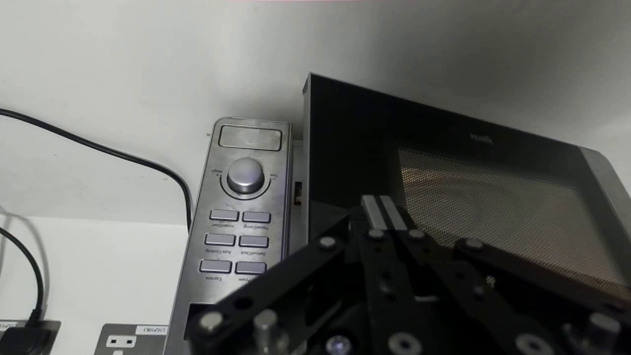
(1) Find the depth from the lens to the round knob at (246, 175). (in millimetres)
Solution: 295 millimeters.
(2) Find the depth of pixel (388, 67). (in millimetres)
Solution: 308 millimeters.
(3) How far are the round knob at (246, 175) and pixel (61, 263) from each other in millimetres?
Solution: 440 millimeters.
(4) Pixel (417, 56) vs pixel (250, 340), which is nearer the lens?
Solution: Pixel (250, 340).
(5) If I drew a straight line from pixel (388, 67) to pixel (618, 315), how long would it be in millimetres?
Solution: 260 millimeters.
